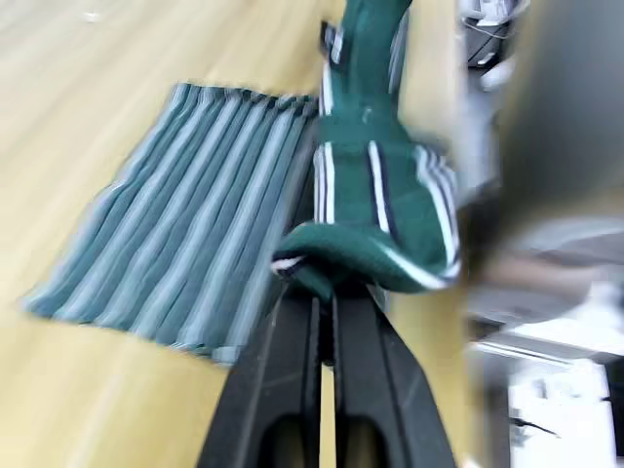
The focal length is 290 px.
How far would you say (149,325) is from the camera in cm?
22.2

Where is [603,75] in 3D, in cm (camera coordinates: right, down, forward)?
(11.6, -7.2, 11.6)

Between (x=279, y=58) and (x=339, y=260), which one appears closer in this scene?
(x=339, y=260)

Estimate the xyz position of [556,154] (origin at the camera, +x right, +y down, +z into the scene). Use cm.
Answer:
(10.5, -4.4, 13.0)

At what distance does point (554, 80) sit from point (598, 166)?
0.127 ft

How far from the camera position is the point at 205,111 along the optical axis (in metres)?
0.343

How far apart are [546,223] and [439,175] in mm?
65

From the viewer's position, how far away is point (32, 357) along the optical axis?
0.222 metres

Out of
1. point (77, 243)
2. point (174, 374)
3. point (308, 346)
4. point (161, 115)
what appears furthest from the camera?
point (161, 115)

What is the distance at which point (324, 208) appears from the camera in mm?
125

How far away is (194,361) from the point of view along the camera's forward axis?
20.6 cm

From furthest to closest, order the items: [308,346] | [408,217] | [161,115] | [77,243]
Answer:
[161,115], [77,243], [408,217], [308,346]

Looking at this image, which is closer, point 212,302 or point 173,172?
point 212,302

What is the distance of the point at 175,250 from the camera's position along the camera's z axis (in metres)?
0.252

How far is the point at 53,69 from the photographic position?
0.423 meters

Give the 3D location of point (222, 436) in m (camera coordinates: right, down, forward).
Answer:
(-0.016, 0.032, 0.051)

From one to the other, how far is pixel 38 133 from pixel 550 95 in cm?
49.8

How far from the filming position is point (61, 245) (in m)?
0.267

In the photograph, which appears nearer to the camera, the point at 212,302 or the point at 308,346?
the point at 308,346

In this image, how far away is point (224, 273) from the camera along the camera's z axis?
0.237 metres

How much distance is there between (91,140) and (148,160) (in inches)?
3.49

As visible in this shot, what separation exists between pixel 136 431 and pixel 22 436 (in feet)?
0.284

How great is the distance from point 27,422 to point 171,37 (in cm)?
49.6
